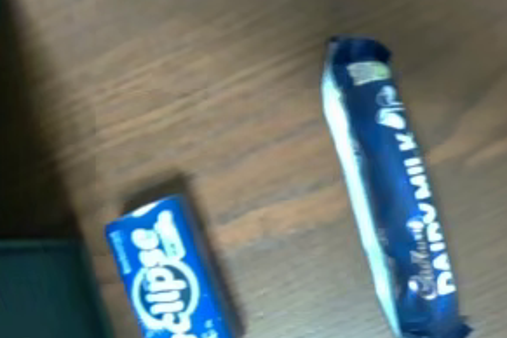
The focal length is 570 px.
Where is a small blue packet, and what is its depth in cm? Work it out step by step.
Location: (363, 108)
Opposite edges: (352, 205), (428, 183)
Size in pixels = √((428 − 352)² + (205 − 183)²) = 79 px
Physical size ≈ 3.6 cm
Distance = focal length × physical size ÷ size in pixels = 570 × 3.6 ÷ 79 = 26.0 cm
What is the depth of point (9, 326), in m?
0.219
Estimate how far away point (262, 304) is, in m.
0.278
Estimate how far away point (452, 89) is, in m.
0.275
